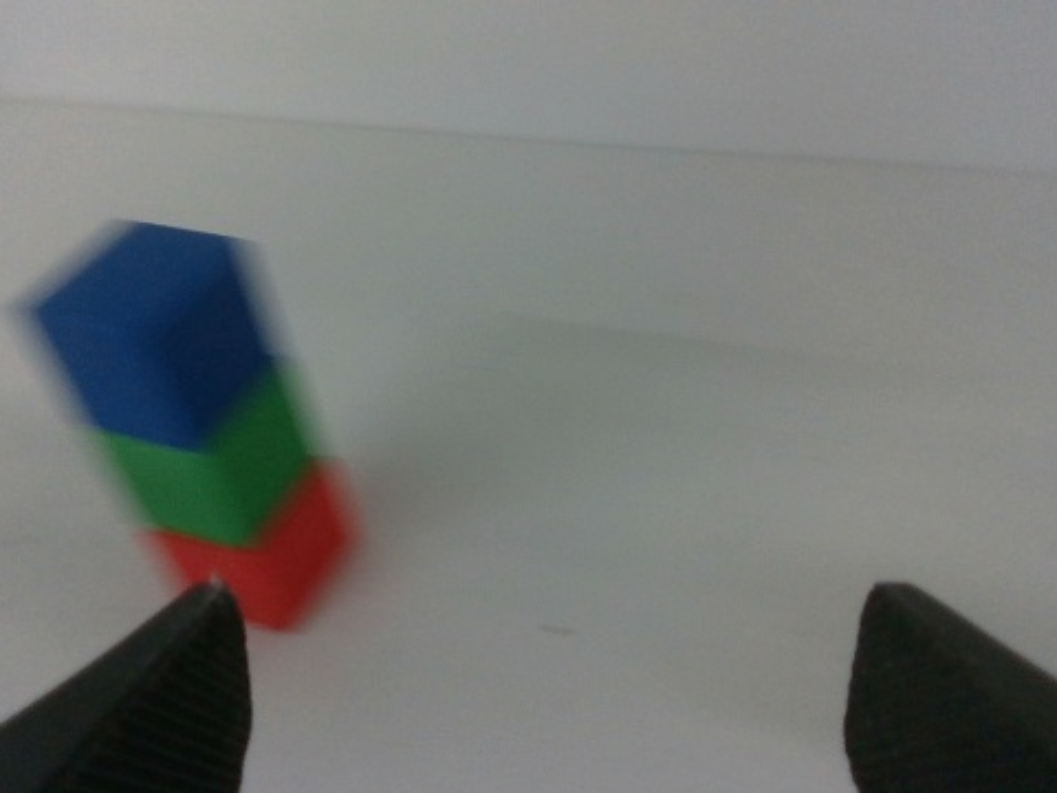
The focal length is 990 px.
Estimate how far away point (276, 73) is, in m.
0.678
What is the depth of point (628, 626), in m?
0.365
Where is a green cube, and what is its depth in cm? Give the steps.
Pixel: (210, 492)
Edges: (136, 498), (305, 441)
Size in pixels = √((305 - 136)² + (498 - 441)²) = 178 px
Real size ≈ 6.1 cm
Distance = focal length · real size / size in pixels = 990 · 6.1 / 178 = 33.9 cm
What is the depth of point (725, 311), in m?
0.495
